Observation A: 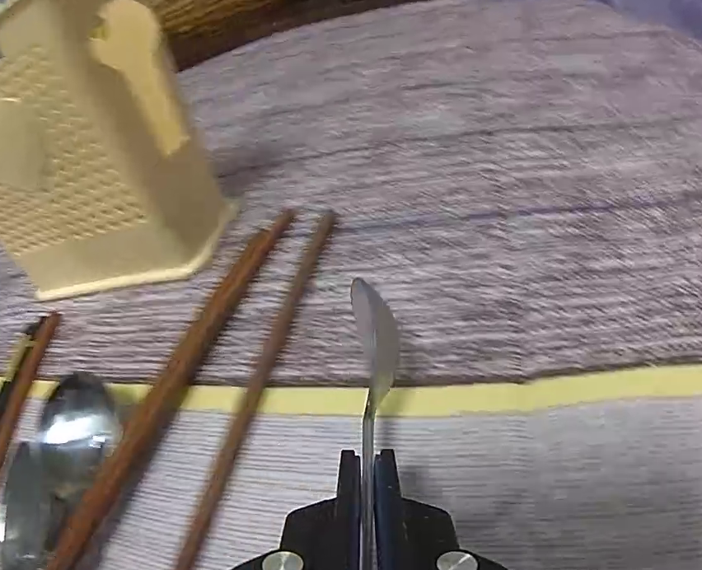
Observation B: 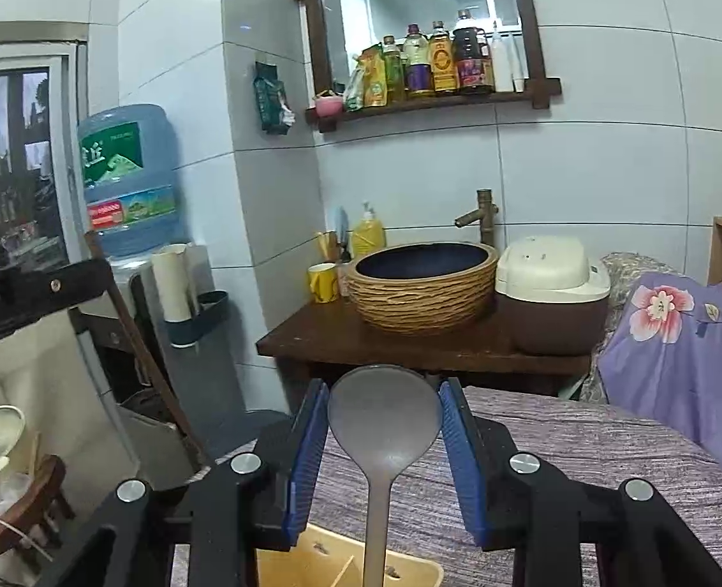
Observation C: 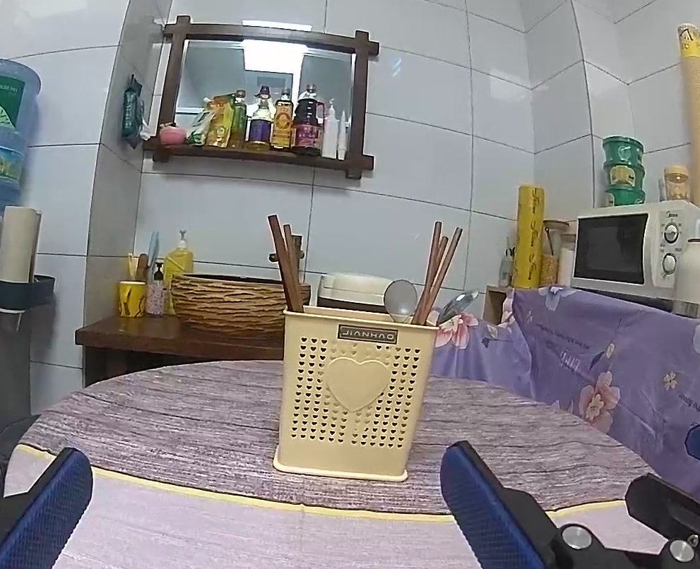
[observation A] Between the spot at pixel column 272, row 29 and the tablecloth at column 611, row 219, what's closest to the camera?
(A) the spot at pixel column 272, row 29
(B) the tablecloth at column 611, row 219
(B) the tablecloth at column 611, row 219
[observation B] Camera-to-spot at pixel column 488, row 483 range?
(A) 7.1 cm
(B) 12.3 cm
(A) 7.1 cm
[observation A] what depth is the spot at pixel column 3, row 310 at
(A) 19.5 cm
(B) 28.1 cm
(B) 28.1 cm
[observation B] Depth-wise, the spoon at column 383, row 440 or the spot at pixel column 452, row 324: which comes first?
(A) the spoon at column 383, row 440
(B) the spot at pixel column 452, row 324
(A) the spoon at column 383, row 440
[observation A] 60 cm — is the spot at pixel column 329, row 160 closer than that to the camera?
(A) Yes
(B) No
(A) Yes
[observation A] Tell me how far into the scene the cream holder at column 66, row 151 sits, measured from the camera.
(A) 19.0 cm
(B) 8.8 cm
(A) 19.0 cm
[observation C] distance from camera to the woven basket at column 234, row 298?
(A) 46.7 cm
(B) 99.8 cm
(B) 99.8 cm
